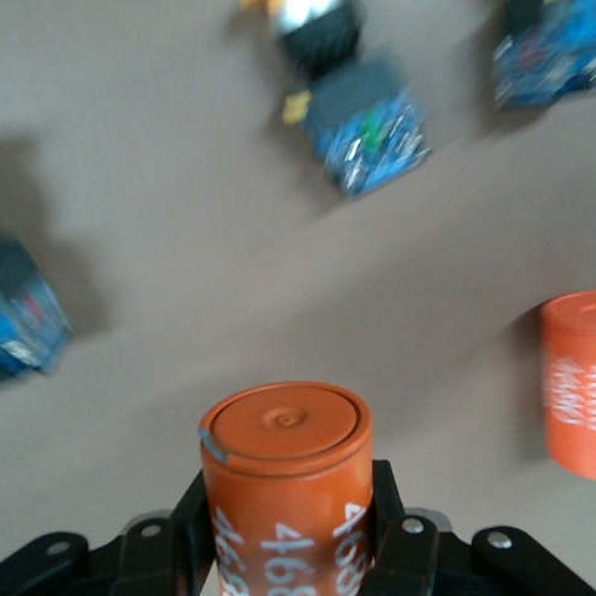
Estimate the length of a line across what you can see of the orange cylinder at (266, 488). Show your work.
Physical size: about 4.1 cm
Edges: (206, 488), (371, 488)
Apparent size = 371 - 206 = 165 px
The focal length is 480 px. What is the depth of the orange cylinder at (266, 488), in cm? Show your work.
Distance = focal length * physical size / apparent size = 480 * 4.1 / 165 = 11.9 cm
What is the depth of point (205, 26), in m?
0.171
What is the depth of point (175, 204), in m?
0.187
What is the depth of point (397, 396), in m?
0.235
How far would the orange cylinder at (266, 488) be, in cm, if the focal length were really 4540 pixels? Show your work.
Distance = focal length * physical size / apparent size = 4540 * 4.1 / 165 = 112.8 cm
